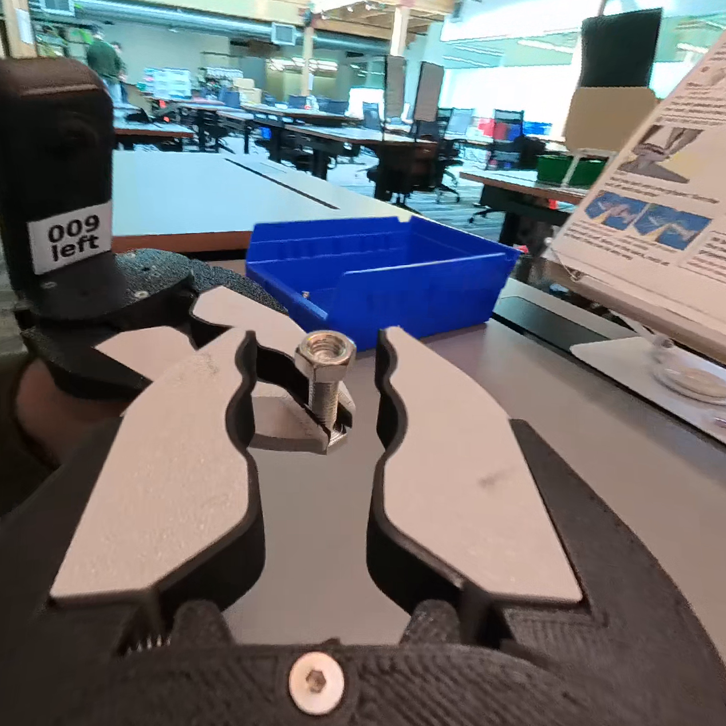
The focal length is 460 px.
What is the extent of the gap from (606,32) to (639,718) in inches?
86.17

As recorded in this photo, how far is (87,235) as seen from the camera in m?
0.198

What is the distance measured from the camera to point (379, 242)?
0.726 meters

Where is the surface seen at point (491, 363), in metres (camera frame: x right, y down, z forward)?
(0.144, 0.001, 0.555)

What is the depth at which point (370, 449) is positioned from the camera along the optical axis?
0.386 metres

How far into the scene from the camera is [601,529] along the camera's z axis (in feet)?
0.249

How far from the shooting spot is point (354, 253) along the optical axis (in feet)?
2.308

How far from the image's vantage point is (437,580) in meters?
0.068

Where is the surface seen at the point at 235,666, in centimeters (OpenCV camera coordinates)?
(-1.4, 3.4, 5.0)

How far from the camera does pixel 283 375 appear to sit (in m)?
0.172

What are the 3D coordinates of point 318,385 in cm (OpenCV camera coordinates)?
(-1.5, 0.7, 14.5)

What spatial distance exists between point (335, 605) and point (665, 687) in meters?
0.234

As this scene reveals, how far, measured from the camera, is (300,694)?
0.051m

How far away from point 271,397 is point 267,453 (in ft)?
0.747

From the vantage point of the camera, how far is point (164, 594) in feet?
0.198
